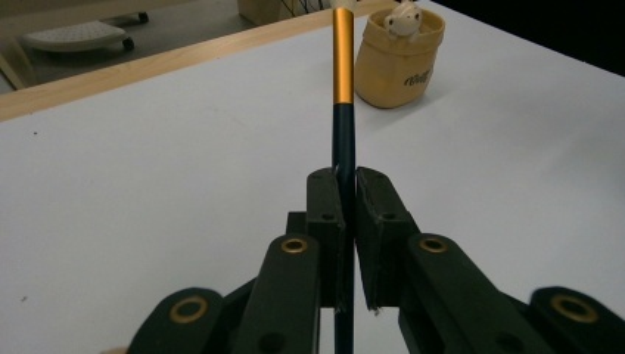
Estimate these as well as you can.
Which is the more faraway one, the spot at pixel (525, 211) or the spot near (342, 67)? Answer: The spot at pixel (525, 211).
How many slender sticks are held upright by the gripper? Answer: There is one stick held in the gripper.
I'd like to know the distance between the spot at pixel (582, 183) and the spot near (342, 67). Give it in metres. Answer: About 0.288 meters.
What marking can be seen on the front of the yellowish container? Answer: It has dark, script-like lettering on it.
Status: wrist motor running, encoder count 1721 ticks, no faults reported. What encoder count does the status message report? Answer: 1721 ticks
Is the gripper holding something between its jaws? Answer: Yes, it is.
